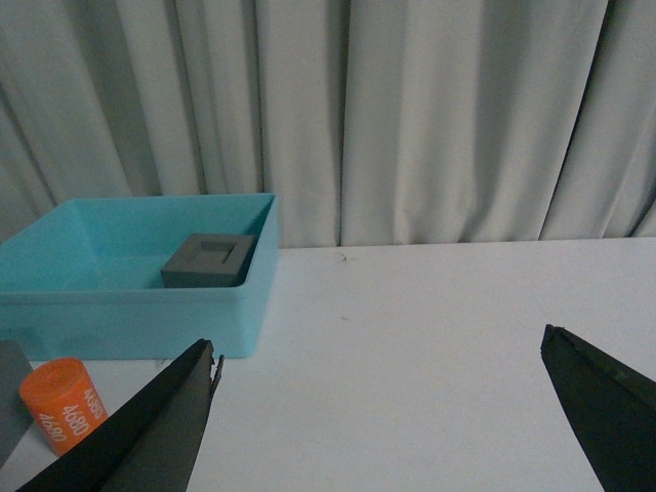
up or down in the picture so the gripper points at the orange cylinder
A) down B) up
A
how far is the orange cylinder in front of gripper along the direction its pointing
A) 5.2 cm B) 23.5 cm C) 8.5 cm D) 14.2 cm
D
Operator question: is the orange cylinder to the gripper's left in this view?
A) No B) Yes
B
